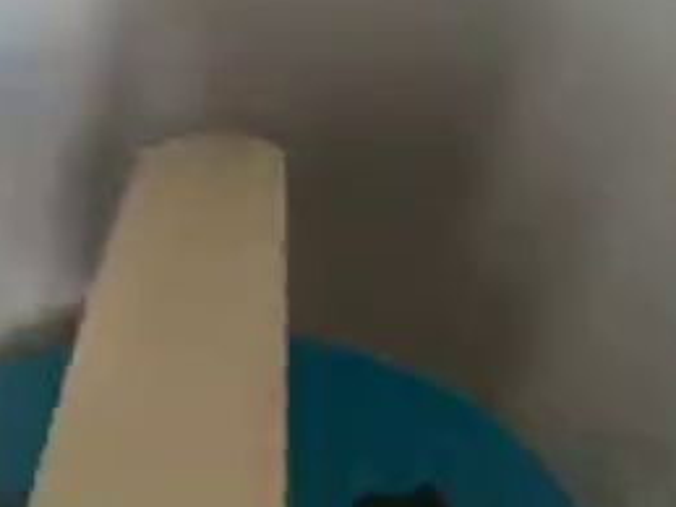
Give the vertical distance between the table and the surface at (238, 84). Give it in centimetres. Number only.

0.0

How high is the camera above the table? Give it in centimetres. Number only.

21.5

